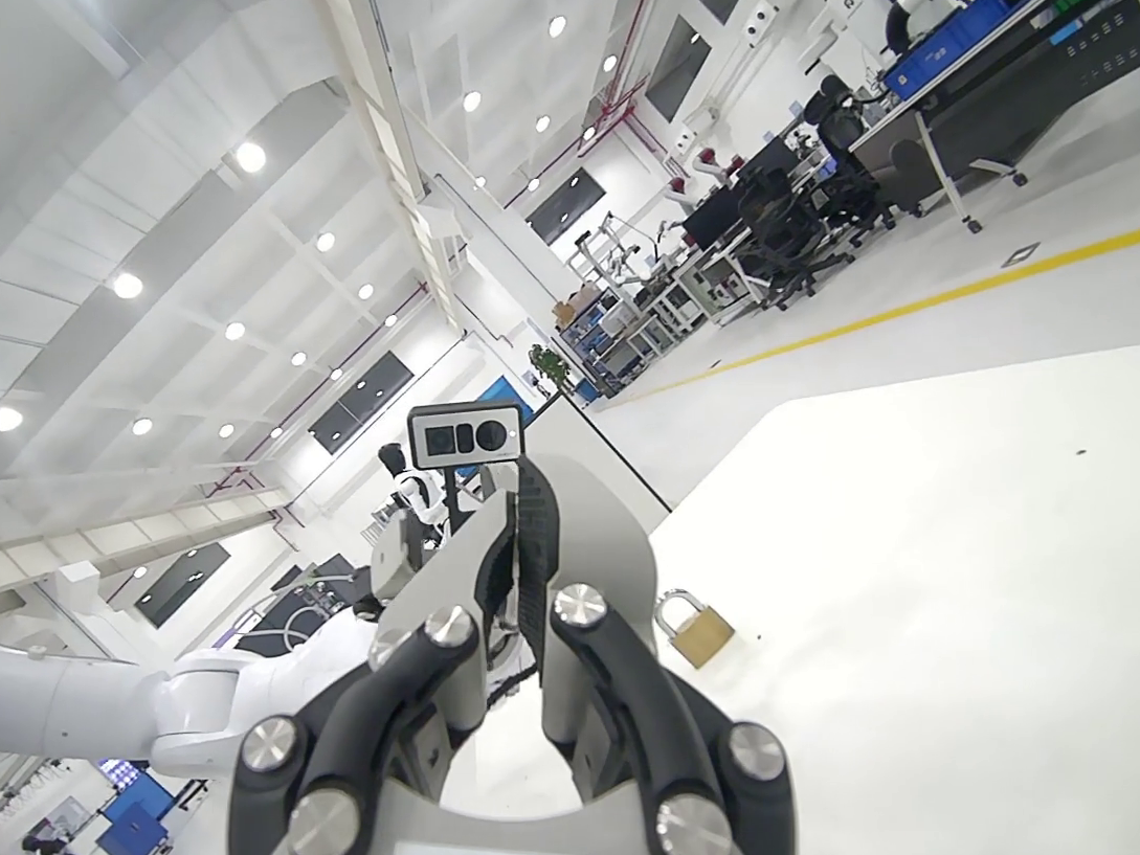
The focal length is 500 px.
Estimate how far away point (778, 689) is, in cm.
31.5
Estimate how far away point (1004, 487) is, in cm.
28.9
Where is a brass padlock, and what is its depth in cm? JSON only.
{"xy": [702, 634], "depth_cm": 39.5}
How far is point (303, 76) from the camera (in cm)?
334.1
